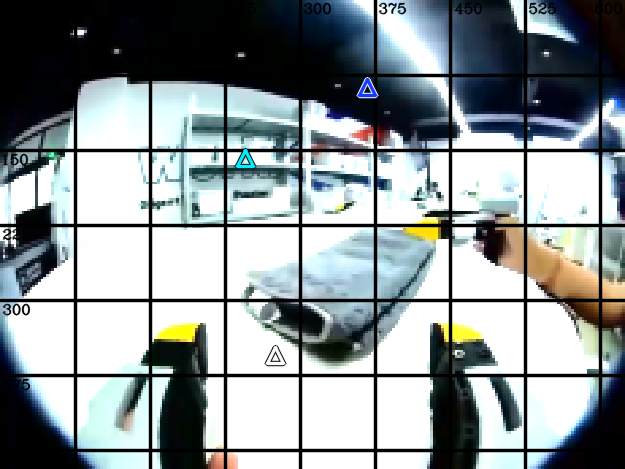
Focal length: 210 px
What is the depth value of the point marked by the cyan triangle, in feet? 7.1 feet.
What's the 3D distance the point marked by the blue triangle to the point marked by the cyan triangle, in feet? Approximately 7.9 feet.
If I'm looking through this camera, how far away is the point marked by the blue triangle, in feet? Around 9.1 feet.
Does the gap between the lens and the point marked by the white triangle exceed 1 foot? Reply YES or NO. NO
